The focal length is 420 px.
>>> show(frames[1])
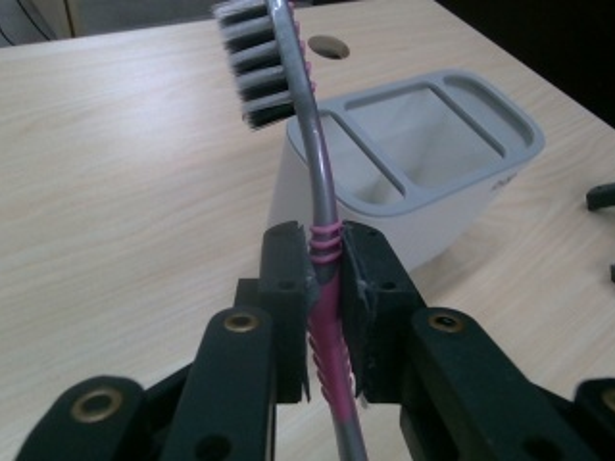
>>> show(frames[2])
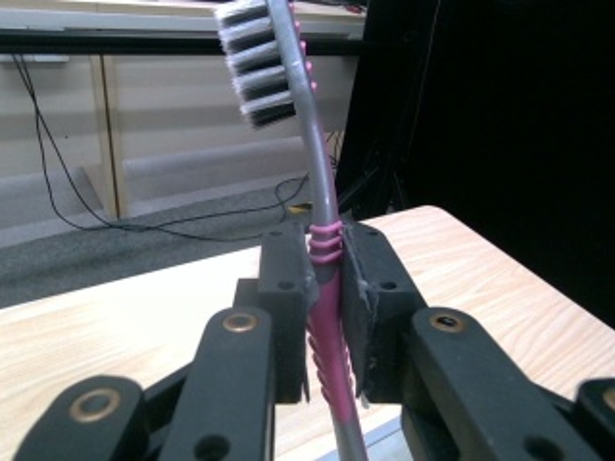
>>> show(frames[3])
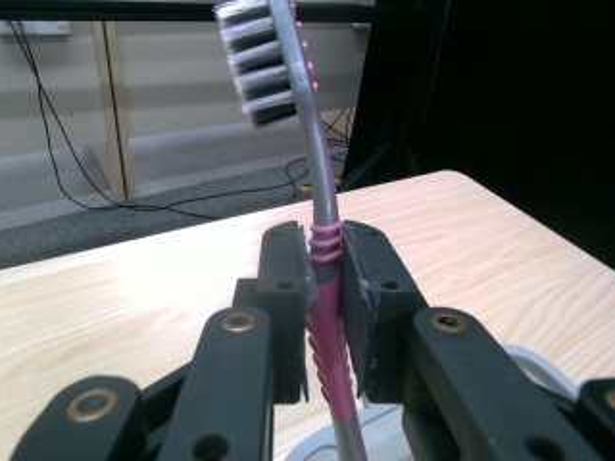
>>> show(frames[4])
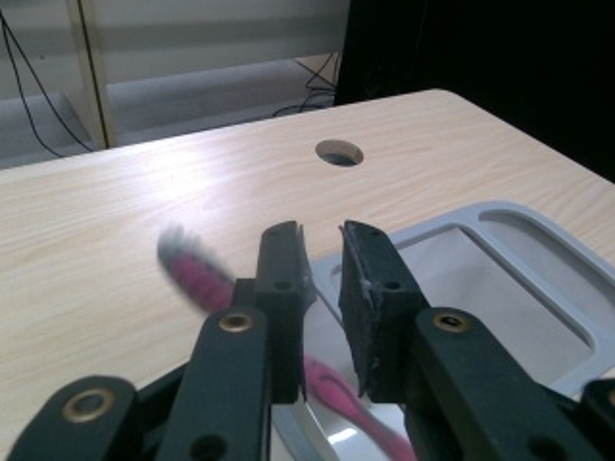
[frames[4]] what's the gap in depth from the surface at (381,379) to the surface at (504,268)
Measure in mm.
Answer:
91
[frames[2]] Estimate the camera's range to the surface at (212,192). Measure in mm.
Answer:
1829
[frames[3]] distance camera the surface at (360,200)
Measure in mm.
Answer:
519
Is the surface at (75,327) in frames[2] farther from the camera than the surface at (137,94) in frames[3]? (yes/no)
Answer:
No.
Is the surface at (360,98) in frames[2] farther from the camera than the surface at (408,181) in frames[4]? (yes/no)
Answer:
Yes.
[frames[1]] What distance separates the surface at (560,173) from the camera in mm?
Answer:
431
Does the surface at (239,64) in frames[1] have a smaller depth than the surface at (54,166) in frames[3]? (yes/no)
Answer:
Yes.
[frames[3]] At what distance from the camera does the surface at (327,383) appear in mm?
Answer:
102
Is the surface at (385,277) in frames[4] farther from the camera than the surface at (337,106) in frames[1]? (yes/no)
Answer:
No.
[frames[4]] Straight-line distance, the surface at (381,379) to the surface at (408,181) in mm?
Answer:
342
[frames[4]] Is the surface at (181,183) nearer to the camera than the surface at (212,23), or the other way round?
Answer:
surface at (181,183)
